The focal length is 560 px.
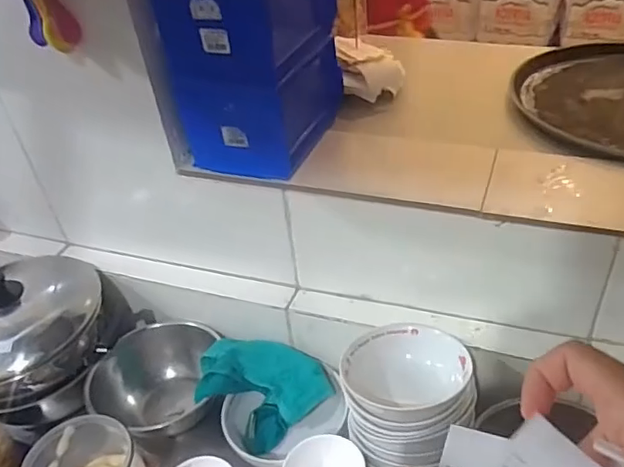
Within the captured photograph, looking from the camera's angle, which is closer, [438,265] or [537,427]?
[537,427]

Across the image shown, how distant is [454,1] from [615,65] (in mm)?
1269

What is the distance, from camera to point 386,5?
147.5 centimetres

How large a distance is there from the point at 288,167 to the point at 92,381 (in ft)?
1.308

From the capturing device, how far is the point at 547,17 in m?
1.944

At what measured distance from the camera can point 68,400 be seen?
826 mm

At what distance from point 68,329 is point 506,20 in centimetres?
181.5

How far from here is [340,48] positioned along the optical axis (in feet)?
2.773

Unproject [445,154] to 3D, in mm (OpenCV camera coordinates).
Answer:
(174, -102, 715)

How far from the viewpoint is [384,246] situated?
705 mm

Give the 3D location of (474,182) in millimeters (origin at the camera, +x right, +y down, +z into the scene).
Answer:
(196, -61, 658)

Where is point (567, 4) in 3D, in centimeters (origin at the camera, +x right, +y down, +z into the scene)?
(91.5, -81.9, 196.0)

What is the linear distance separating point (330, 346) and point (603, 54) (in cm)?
68.7

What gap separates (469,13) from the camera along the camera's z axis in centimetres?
202.5

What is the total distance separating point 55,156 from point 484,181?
607 millimetres

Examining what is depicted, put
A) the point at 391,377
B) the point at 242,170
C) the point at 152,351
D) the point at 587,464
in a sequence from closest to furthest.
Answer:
the point at 587,464
the point at 391,377
the point at 242,170
the point at 152,351

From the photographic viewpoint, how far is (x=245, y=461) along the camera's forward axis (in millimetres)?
729

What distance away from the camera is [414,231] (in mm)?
684

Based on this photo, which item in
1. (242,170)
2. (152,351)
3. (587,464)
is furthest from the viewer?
(152,351)

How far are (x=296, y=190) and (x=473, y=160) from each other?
224 mm

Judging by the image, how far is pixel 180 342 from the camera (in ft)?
2.769

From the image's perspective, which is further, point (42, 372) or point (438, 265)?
point (42, 372)

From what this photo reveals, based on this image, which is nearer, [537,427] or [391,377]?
[537,427]
